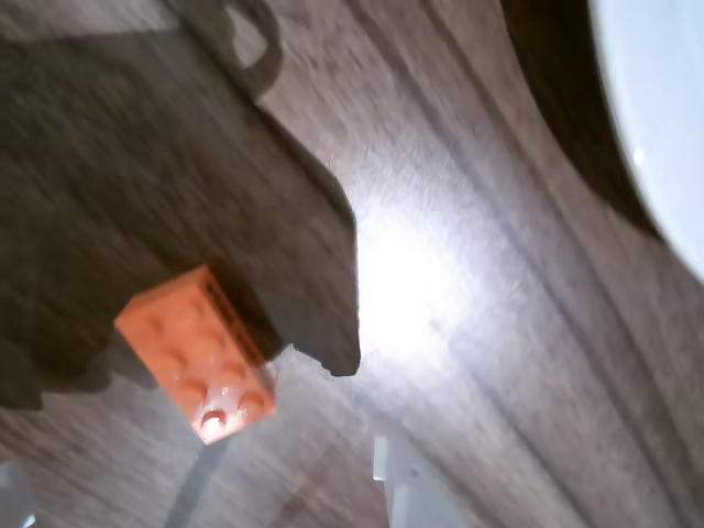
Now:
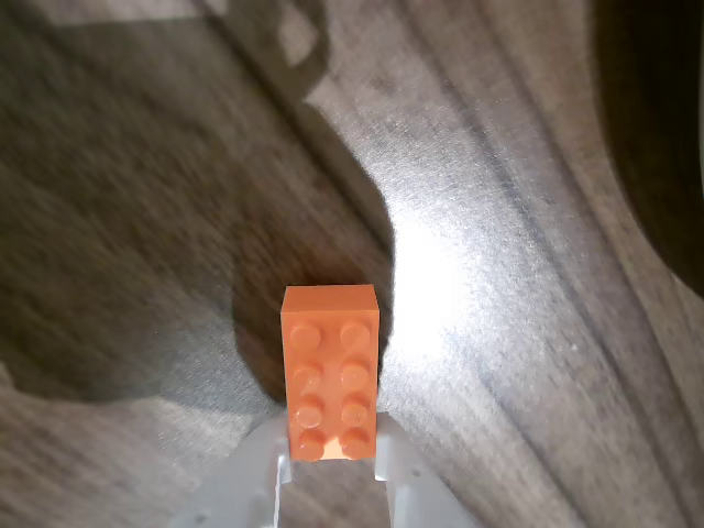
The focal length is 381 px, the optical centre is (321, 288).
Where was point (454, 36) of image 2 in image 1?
out of view
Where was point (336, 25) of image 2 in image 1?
out of view
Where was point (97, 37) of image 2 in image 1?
out of view
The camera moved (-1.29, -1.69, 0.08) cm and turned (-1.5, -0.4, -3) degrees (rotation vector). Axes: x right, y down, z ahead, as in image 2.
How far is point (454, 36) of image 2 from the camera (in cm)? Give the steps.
In image 1: out of view, so can't triangulate
Estimated depth ~ 7.6 cm
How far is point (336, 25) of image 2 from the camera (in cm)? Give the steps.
In image 1: out of view, so can't triangulate
Estimated depth ~ 7.3 cm
